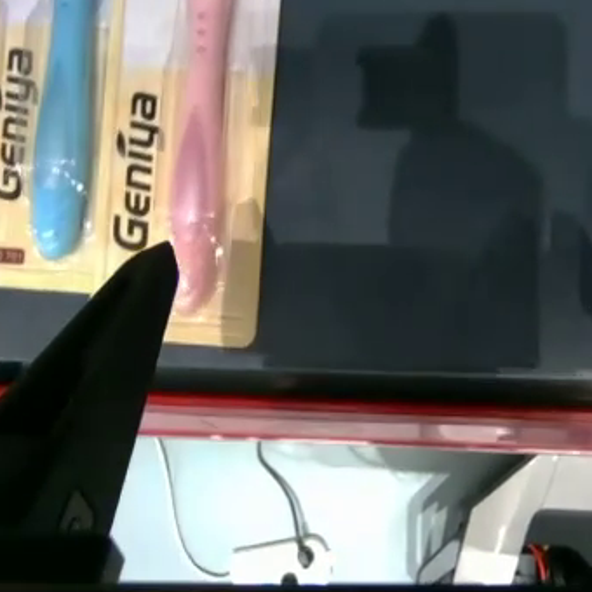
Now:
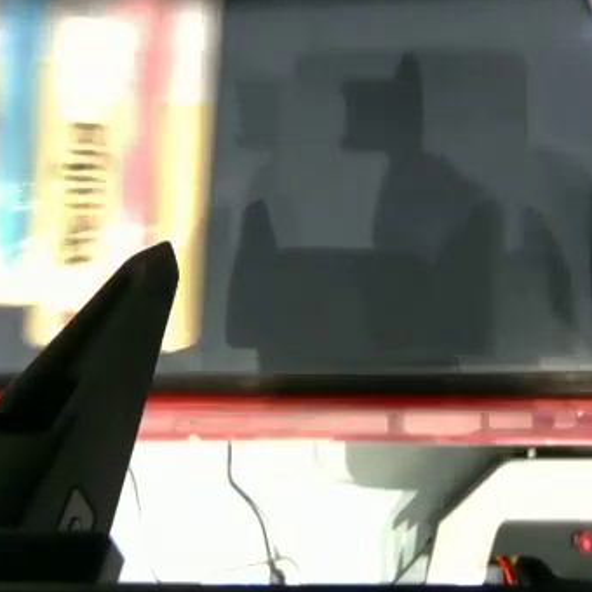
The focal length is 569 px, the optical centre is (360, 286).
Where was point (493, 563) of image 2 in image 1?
[525, 550]
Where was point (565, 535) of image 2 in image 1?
out of view
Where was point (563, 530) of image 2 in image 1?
out of view
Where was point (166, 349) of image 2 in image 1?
[213, 342]
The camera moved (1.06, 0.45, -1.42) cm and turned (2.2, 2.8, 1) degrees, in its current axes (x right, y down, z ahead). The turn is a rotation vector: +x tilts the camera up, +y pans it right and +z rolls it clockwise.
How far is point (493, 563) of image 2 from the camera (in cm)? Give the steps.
In image 1: (525, 550)
Lens distortion: small
Corrected for the turn = (525, 550) rotated by (-2.2, -2.8, -1) degrees = (503, 571)
Disparity in x = 503 − 493 = 10 px
Pixels from centre = 503 − 360 = 143 px
Depth = (focal length × move right − pixels from centre × move ahead) ÷ disparity = (569 × 1.06 − 143 × (-1.42)) ÷ 10 = (603.14 − (-203.06)) ÷ 10 = 806.2 ÷ 10 = 80.6 cm
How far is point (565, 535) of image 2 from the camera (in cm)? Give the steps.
In image 1: out of view, so can't triangulate
Estimated depth ≈ 79.5 cm
